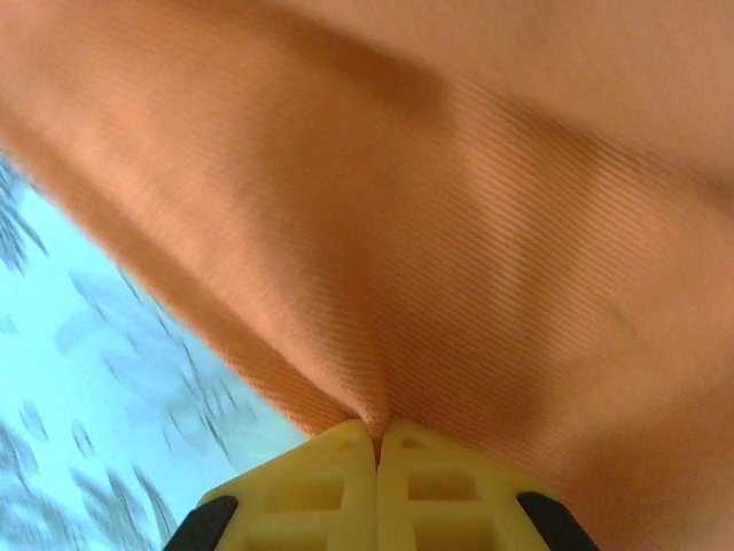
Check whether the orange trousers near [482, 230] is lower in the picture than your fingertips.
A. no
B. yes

A. no

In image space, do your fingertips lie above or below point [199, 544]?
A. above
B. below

A. above

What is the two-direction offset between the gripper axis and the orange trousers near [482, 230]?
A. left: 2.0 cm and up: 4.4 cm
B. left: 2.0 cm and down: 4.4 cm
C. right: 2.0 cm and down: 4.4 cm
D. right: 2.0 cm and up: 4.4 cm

D. right: 2.0 cm and up: 4.4 cm

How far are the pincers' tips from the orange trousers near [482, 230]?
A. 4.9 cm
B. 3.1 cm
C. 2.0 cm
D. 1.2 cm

A. 4.9 cm

